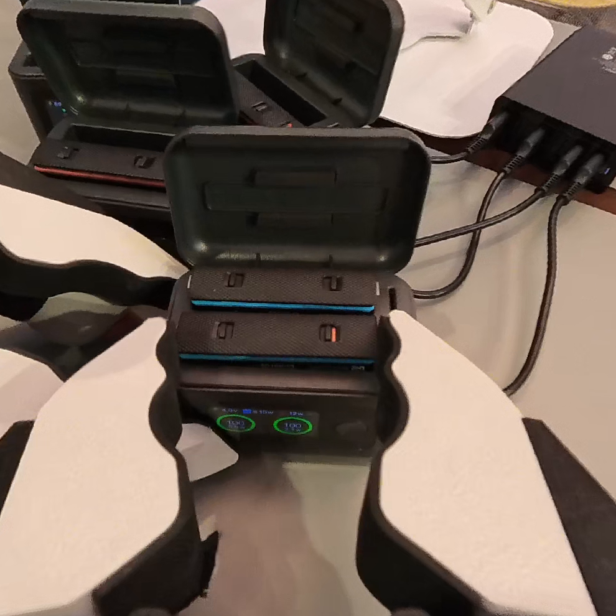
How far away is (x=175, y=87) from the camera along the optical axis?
202mm

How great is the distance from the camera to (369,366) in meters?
0.14

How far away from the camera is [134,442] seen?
8.2 centimetres

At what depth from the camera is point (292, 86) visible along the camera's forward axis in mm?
229

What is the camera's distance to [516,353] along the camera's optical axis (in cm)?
20.9

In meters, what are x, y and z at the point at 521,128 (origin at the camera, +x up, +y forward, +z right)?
(0.091, 0.276, 0.109)

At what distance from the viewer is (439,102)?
12.17 inches

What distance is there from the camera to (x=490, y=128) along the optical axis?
269 mm

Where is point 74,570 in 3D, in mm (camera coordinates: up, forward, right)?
(-34, 61, -31)

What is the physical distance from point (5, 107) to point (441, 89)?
259 millimetres

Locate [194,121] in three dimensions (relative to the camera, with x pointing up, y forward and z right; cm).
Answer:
(7.5, 21.0, -4.7)

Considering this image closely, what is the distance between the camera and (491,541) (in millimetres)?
68

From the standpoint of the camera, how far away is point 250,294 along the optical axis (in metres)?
0.15
